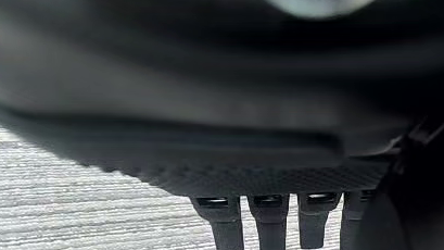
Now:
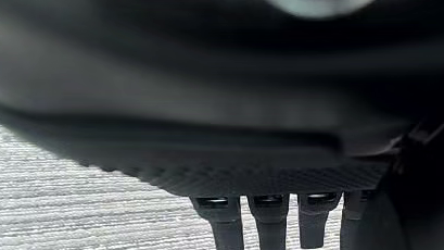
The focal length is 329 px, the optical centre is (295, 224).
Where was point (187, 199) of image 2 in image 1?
[169, 208]
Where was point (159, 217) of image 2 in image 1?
[139, 227]
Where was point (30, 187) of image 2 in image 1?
[10, 196]
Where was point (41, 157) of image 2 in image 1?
[22, 164]
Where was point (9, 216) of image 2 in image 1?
out of view
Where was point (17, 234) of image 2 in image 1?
out of view
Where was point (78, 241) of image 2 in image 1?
out of view
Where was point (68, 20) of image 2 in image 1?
on the gripper
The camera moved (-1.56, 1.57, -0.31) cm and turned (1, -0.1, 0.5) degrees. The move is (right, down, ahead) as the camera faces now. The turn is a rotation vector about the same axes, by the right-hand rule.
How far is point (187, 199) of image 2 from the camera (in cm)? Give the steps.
Same point in image 1: (169, 208)
Lens distortion: small
Corrected for the turn = (169, 208) rotated by (-1, 0.1, -0.5) degrees = (170, 215)
Disparity in x = 170 - 187 = -17 px
Pixels from centre = 170 - 295 = -125 px
Depth = (focal length · move right - pixels from centre · move ahead) / disparity = (329 · (-1.56) - (-125) · (-0.31)) / (-17) = (-513.24 - 38.75) / (-17) = -551.99 / (-17) = 32.5 cm
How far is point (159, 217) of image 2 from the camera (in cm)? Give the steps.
Same point in image 1: (139, 227)
Lens distortion: small
Corrected for the turn = (139, 227) rotated by (-1, 0.1, -0.5) degrees = (140, 234)
Disparity in x = 140 - 159 = -19 px
Pixels from centre = 140 - 295 = -155 px
Depth = (focal length · move right - pixels from centre · move ahead) / disparity = (329 · (-1.56) - (-155) · (-0.31)) / (-19) = (-513.24 - 48.05) / (-19) = -561.29 / (-19) = 29.5 cm
